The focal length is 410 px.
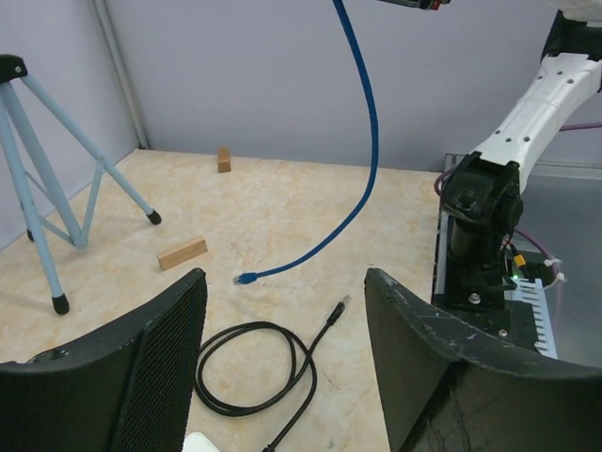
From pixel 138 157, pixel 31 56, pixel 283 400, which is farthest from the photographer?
pixel 138 157

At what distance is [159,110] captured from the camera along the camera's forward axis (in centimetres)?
96.0

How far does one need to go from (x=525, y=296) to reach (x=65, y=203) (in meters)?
0.650

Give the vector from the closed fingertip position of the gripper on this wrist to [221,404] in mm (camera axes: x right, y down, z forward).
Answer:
(-79, 169, 275)

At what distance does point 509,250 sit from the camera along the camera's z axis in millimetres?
582

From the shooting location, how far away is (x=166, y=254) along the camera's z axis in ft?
1.977

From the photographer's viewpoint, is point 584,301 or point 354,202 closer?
point 584,301

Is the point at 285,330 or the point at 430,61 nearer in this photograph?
the point at 285,330

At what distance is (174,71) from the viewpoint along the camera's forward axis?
0.887 metres

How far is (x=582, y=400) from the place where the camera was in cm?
4.6

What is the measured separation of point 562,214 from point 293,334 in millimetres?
469

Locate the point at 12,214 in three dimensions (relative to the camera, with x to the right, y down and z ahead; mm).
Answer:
(-537, -22, 730)

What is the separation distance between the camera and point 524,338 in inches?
18.23

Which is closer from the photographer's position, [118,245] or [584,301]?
[584,301]

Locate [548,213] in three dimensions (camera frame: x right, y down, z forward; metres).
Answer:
(0.388, -0.020, 0.648)

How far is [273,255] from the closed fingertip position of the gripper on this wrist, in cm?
47.2

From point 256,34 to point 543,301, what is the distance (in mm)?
667

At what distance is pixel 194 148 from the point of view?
0.994 m

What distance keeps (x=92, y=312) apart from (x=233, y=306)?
198mm

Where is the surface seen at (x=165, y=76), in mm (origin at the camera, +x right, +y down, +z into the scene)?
(-307, -336, 902)

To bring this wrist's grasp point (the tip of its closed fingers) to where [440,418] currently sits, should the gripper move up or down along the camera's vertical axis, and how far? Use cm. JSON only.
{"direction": "down", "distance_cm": 1.7}

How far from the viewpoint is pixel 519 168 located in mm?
472

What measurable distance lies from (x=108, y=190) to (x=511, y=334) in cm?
75.4

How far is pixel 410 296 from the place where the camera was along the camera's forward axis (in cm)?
11.5

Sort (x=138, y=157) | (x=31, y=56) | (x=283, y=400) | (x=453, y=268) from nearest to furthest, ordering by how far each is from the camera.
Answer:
(x=283, y=400) → (x=453, y=268) → (x=31, y=56) → (x=138, y=157)

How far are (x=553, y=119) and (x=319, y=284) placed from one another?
354 mm

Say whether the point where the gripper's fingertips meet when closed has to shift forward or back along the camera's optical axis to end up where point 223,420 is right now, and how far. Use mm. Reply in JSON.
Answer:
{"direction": "forward", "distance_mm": 266}
